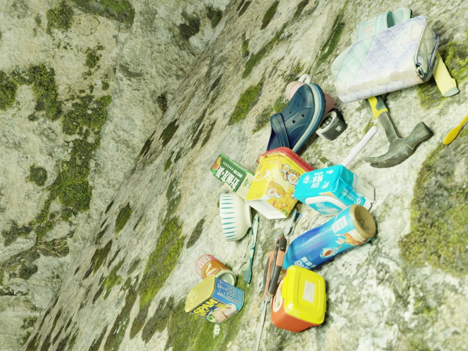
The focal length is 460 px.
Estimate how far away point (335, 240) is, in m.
0.783
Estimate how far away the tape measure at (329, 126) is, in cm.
103.7
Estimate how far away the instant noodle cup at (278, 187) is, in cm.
98.8
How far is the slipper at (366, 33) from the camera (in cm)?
106.8
